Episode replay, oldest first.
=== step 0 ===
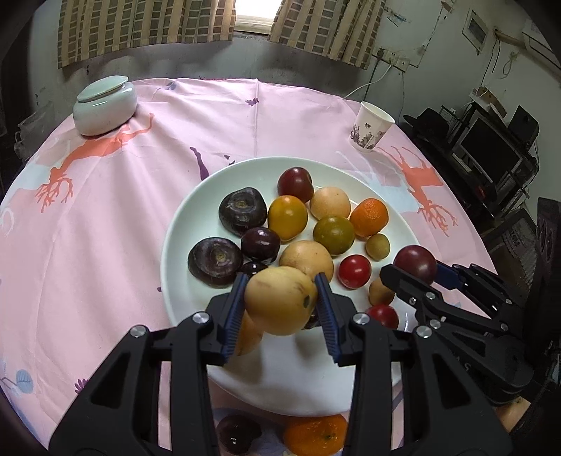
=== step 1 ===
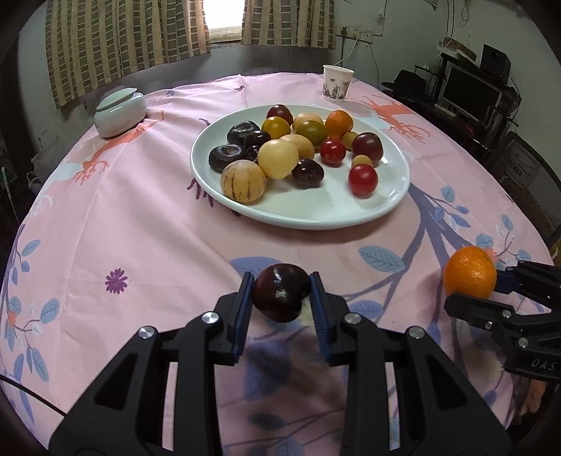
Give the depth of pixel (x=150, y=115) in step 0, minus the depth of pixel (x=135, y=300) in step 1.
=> 6.3 inches
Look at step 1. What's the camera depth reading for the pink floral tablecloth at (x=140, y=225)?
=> 7.5 inches
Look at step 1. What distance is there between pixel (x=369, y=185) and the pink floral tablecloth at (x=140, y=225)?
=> 9.4 inches
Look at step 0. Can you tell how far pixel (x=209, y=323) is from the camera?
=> 2.9 inches
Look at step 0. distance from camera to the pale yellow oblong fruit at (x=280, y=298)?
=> 3.5 inches
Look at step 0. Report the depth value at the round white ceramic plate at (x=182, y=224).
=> 6.6 inches
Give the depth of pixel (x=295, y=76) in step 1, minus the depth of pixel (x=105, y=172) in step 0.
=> 13.9 inches
